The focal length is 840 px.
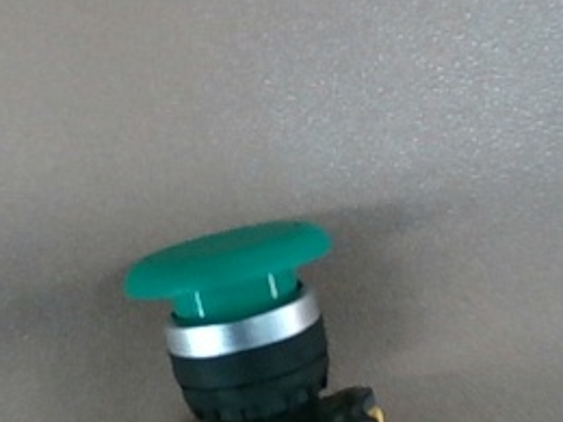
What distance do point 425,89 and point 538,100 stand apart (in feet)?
0.074

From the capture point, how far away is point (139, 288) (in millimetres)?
152

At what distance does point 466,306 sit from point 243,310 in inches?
1.98

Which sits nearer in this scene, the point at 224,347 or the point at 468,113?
the point at 224,347

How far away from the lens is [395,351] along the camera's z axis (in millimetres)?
171

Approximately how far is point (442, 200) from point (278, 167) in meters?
0.034

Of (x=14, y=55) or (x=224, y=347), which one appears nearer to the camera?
(x=224, y=347)

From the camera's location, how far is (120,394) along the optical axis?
0.175 metres

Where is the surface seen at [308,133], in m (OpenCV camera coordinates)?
(0.006, -0.016, 0.170)

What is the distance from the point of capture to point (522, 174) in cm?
16.8

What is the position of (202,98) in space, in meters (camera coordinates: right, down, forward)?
(-0.016, -0.023, 0.171)

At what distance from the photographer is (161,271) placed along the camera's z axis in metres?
0.150

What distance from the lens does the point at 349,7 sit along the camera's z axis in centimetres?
16.9

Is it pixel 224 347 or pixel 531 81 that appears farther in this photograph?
pixel 531 81

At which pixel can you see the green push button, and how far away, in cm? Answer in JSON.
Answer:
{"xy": [243, 375], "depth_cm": 14.5}

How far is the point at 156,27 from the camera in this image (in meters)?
0.171

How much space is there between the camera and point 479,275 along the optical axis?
17.0 centimetres
